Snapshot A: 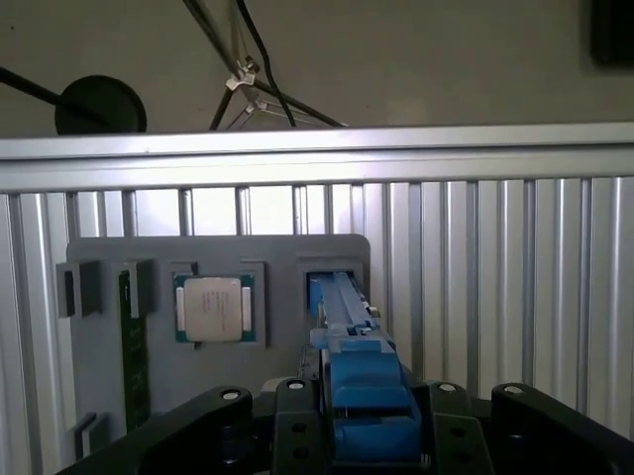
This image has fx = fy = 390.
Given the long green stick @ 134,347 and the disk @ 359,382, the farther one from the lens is the long green stick.
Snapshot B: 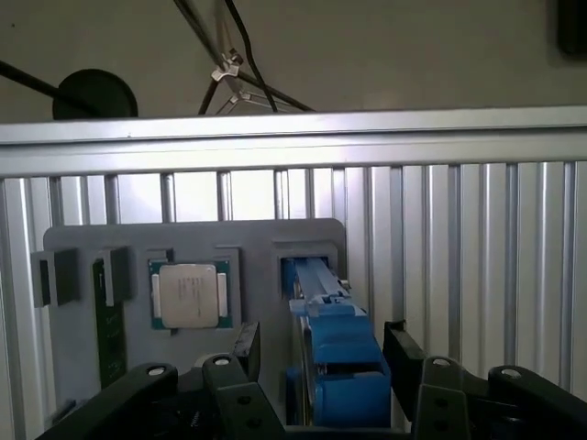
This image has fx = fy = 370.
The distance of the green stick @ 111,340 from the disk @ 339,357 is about 7.5 inches.
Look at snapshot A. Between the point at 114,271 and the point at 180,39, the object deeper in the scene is the point at 180,39.
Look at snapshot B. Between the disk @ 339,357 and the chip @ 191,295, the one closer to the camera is the disk.
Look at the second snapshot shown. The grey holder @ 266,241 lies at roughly 10.0 inches from the camera.
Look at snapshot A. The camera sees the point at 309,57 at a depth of 42.8 inches.
